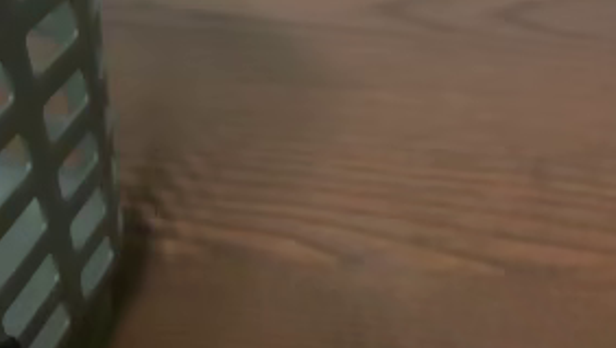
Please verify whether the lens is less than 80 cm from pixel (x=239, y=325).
yes
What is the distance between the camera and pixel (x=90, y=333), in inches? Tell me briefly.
Pixel (x=90, y=333) lies at roughly 10.9 in from the camera.
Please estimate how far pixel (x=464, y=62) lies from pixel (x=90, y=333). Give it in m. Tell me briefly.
Going straight from pixel (x=464, y=62) to pixel (x=90, y=333) covers 0.283 m.
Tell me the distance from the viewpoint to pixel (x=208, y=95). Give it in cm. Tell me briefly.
Pixel (x=208, y=95) lies at roughly 43.5 cm from the camera.
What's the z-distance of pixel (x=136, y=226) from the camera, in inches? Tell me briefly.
The camera is separated from pixel (x=136, y=226) by 13.8 in.
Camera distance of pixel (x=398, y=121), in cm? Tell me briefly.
Relative to the camera, pixel (x=398, y=121) sits at a depth of 40.4 cm.
